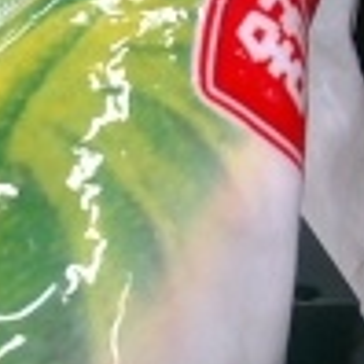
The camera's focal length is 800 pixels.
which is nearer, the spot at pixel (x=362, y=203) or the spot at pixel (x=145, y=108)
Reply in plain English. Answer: The spot at pixel (x=145, y=108), it seems.
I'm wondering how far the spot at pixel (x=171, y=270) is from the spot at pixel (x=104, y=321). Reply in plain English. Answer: Straight line: 7 millimetres.
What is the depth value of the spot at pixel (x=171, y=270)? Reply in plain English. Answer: The spot at pixel (x=171, y=270) sits about 67 millimetres away.
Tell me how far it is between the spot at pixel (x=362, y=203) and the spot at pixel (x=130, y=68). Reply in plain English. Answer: approx 64 millimetres
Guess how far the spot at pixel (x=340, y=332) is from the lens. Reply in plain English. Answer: Approximately 81 millimetres.
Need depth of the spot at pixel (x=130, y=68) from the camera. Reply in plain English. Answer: I'd say 74 millimetres.
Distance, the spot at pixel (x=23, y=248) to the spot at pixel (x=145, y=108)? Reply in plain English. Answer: It comes to 17 millimetres.
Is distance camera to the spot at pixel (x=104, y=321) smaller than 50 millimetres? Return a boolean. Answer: false
